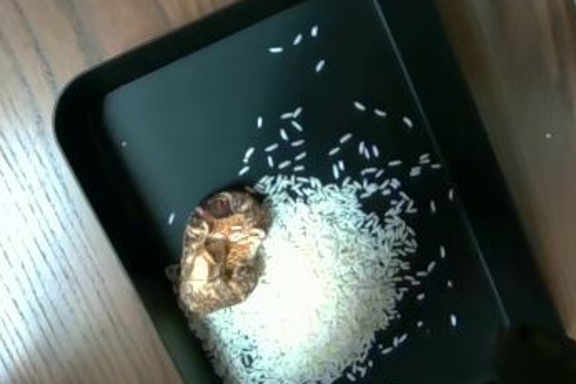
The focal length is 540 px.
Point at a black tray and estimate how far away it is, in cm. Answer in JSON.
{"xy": [158, 110], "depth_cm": 28.4}
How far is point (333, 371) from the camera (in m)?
0.310
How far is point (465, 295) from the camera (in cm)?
31.5
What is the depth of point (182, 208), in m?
0.291
